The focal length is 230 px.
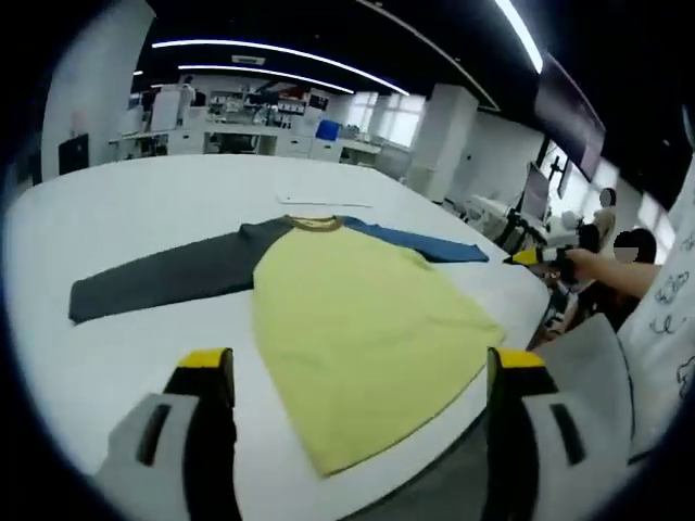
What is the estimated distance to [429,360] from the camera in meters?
0.262

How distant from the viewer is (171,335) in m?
0.178

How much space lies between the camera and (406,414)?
0.193m

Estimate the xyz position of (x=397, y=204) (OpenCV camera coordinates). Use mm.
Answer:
(147, -186, 819)

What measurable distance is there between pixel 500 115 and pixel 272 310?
5890mm

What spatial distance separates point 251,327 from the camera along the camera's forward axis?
0.770 feet

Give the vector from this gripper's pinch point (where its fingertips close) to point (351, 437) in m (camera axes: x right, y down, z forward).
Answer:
(-0.003, 0.116, 0.035)

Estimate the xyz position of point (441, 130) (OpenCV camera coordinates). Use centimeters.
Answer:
(165.1, -246.6, 384.4)

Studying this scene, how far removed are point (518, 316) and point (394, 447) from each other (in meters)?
0.407

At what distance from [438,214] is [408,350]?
28.54 inches

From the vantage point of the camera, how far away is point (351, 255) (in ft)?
1.386

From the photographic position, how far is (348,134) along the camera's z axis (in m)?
5.079

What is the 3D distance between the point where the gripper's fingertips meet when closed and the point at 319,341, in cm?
13.9

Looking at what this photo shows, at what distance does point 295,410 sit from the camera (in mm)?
170

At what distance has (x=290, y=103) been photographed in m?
5.121

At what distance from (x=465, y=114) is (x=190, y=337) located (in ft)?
16.960

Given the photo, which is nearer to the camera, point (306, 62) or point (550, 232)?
point (550, 232)

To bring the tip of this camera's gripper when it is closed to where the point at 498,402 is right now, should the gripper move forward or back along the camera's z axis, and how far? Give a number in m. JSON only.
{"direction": "back", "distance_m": 0.063}

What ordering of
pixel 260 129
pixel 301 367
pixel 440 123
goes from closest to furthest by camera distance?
pixel 301 367 → pixel 260 129 → pixel 440 123

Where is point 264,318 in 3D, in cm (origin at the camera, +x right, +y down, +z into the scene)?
(-11.1, 7.5, 25.0)

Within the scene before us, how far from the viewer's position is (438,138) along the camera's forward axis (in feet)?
12.848

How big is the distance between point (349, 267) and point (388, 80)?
20.669 ft

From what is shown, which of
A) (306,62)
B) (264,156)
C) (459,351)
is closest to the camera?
(459,351)

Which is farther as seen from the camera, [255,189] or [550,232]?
[255,189]

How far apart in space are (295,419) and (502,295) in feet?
1.646

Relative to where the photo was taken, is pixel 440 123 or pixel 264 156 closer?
pixel 264 156

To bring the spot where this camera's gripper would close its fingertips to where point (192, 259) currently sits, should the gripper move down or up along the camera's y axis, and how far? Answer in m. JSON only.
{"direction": "up", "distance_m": 0.043}
